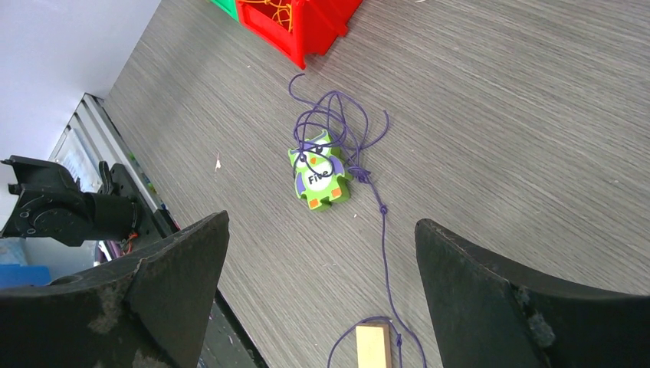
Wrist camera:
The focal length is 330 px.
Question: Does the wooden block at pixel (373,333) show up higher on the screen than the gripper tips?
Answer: No

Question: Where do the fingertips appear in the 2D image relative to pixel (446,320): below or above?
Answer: Above

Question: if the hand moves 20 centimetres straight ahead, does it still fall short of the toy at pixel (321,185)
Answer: No

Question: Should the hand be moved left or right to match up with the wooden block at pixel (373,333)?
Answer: right

